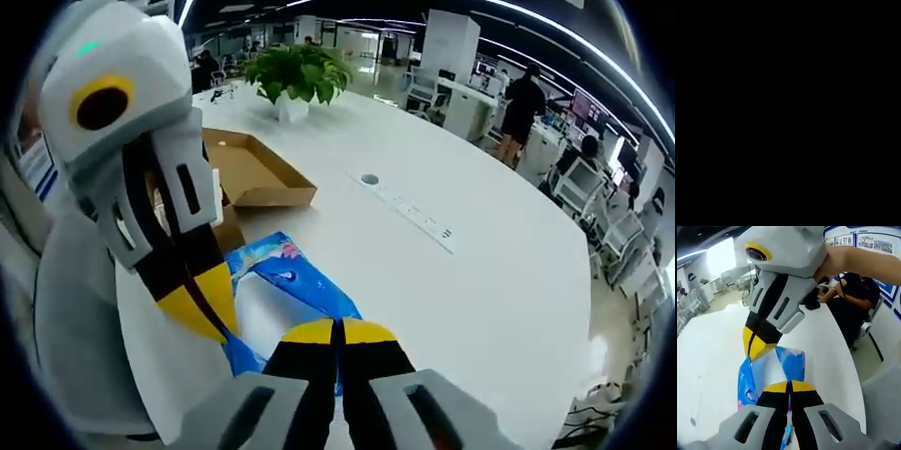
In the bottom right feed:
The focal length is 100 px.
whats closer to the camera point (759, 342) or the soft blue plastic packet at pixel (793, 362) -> Point (759, 342).
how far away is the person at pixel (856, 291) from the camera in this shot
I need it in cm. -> 72.7 cm.
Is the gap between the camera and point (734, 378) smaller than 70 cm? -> Yes.
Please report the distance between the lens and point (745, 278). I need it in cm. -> 176.2 cm.
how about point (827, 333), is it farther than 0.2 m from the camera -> Yes.
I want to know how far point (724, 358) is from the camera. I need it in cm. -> 32.1 cm.
